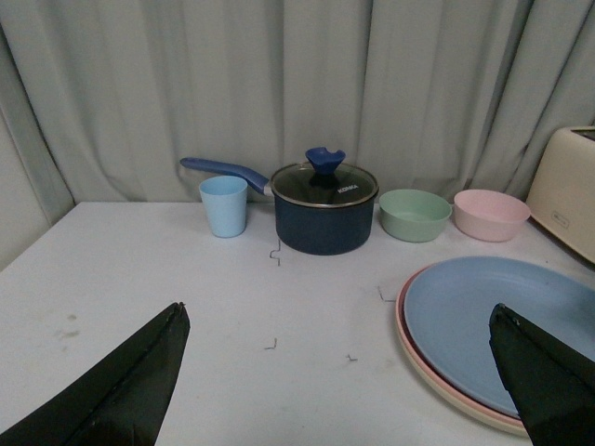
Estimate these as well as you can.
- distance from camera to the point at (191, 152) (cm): 64.5
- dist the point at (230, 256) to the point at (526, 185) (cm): 54.3
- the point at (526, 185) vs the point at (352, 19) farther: point at (526, 185)
